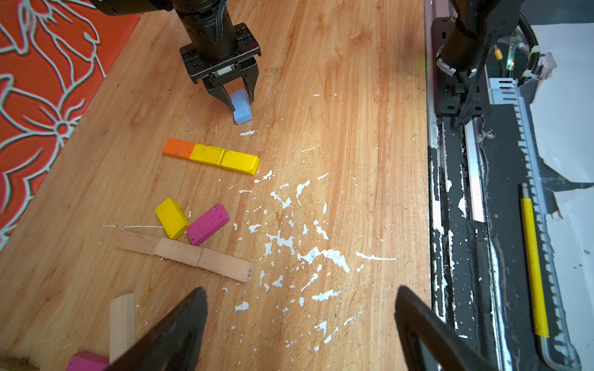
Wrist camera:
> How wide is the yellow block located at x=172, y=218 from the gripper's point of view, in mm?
36 millimeters
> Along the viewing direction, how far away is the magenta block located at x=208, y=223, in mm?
311 millimeters
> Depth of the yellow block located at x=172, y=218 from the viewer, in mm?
325 millimeters
